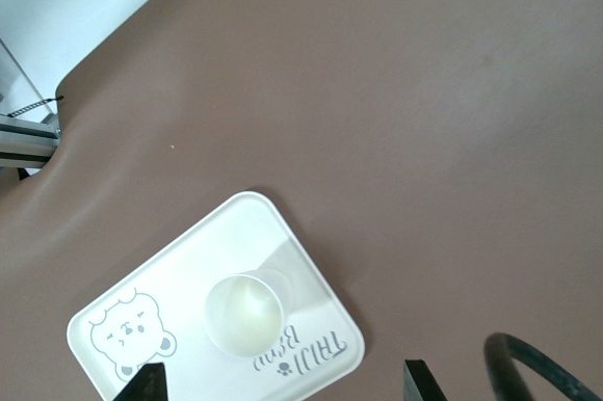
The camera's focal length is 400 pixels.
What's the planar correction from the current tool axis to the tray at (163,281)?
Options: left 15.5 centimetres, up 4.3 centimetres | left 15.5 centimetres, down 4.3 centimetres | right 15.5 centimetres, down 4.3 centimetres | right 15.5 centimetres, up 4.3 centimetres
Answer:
left 15.5 centimetres, down 4.3 centimetres
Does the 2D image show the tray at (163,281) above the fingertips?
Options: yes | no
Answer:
yes
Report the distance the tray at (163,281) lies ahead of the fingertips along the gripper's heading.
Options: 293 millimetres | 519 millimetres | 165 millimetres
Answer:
293 millimetres
